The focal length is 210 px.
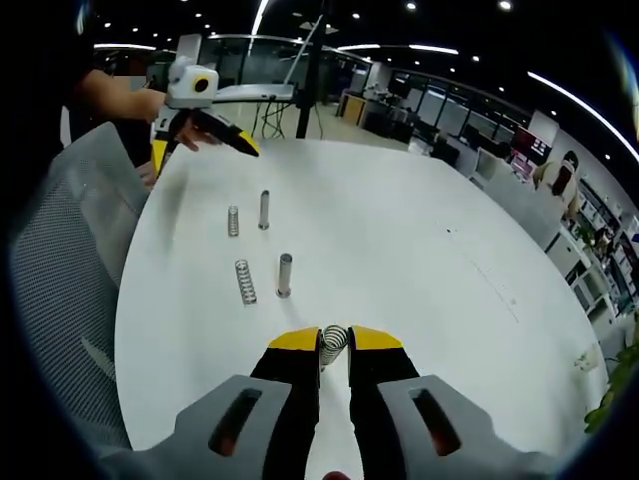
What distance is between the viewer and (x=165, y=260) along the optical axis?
208 mm

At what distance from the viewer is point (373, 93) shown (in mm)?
4576

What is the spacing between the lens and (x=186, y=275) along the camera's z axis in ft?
0.669

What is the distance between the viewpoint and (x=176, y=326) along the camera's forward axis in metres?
0.158

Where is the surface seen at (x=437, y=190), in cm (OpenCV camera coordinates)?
(34.4, -14.5, 59.1)

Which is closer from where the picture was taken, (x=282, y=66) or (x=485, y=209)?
(x=485, y=209)

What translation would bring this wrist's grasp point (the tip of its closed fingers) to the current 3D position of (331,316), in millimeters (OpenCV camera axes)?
(0, 23, 90)

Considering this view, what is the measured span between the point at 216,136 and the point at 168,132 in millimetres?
95

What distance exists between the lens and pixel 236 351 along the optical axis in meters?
0.162

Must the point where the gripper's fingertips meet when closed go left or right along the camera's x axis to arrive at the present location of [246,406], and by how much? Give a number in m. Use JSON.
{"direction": "left", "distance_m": 0.029}

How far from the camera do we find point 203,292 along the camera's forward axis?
19.6 centimetres

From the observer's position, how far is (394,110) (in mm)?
4573

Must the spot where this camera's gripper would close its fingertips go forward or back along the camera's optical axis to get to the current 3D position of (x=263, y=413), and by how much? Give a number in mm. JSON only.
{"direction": "back", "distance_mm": 85}

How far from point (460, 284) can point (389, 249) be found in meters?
0.139

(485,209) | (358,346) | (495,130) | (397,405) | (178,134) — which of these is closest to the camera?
(397,405)

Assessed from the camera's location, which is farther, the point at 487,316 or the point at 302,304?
the point at 487,316

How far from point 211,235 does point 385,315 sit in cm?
24.7

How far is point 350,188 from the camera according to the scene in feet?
1.460

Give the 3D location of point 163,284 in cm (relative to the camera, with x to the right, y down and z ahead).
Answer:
(-18.9, 5.5, 18.5)

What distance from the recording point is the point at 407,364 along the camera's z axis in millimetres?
66

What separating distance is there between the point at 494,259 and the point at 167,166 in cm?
79.7

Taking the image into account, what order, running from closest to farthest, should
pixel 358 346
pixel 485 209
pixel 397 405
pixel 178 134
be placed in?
pixel 397 405 → pixel 358 346 → pixel 178 134 → pixel 485 209

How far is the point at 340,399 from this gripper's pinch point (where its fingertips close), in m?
0.087

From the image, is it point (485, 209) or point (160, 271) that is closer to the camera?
point (160, 271)

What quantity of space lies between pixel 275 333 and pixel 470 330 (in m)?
0.259

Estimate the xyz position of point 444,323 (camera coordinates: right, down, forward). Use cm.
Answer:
(15.4, 11.4, 23.2)

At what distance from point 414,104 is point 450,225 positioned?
6.310 m
